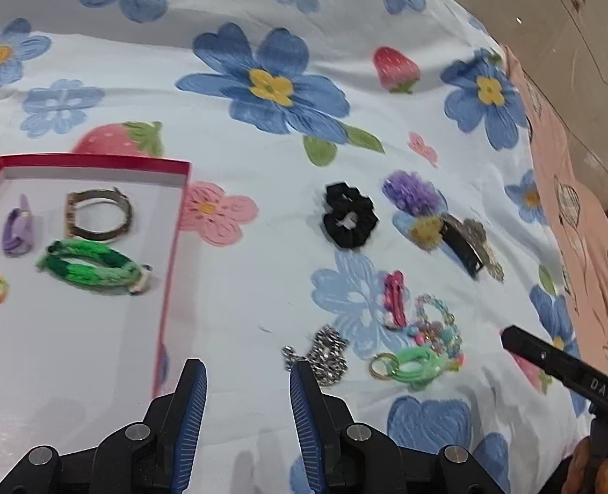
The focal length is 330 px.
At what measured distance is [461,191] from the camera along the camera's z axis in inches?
23.78

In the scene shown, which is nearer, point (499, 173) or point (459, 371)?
point (459, 371)

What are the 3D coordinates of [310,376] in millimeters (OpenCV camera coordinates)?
(3, 42, 104)

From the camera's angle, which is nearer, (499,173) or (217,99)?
(217,99)

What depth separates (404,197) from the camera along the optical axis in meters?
0.428

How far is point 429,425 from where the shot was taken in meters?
0.212

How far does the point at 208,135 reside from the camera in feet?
1.173

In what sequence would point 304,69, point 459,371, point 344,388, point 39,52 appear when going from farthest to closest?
point 304,69 > point 39,52 > point 459,371 > point 344,388

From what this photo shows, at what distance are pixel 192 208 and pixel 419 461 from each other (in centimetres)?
27.0

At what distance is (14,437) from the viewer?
0.112 metres

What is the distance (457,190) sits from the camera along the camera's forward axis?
598 mm

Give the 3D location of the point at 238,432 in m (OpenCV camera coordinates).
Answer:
(-0.036, 0.109, 0.171)

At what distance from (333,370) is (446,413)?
0.102 meters

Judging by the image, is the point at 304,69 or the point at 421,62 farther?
the point at 421,62

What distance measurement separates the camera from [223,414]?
17.6 centimetres

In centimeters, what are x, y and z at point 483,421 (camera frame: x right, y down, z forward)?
(16.8, 14.6, 23.5)

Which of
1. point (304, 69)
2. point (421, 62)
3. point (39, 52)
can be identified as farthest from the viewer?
point (421, 62)

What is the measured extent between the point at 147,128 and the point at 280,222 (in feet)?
0.610

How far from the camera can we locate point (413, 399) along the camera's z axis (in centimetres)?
23.0

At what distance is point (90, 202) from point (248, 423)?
23.0 centimetres

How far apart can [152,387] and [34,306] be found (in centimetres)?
10.8

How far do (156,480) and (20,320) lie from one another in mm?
193

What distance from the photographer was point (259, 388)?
0.650 feet
